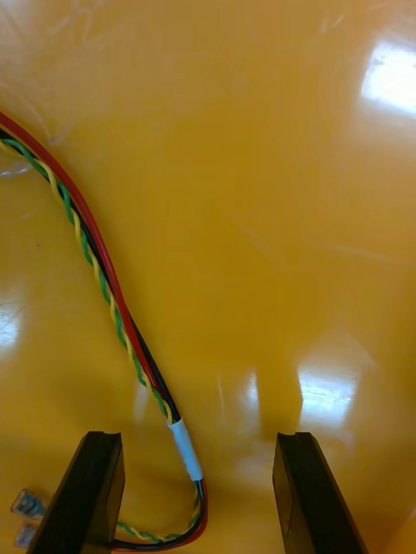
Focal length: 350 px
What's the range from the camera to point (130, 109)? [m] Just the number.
0.074

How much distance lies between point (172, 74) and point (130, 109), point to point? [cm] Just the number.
1.1

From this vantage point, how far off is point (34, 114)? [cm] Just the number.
7.5

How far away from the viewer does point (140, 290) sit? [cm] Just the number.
9.1

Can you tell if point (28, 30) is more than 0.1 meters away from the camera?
no

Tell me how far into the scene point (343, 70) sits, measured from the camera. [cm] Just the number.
7.1

